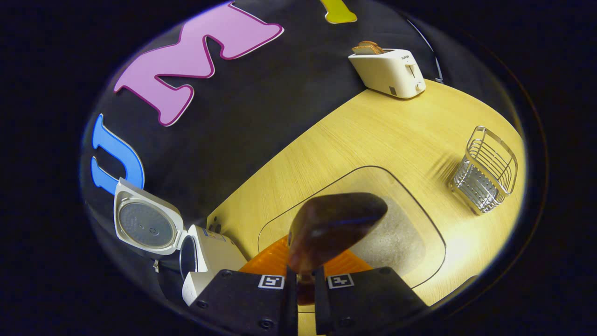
Prompt: Which has more distance from the camera: the wooden spoon at <333, 228> or the toaster at <389, 72>?
Options: the wooden spoon | the toaster
Response: the toaster

Prompt: I need to know which is nearer the camera, point <267, 183> or point <423, 213>.
Options: point <267, 183> | point <423, 213>
Response: point <423, 213>

Prompt: Less than 20 centimeters from the camera: is that where point <246, 160> is?
Options: Yes | No
Response: No

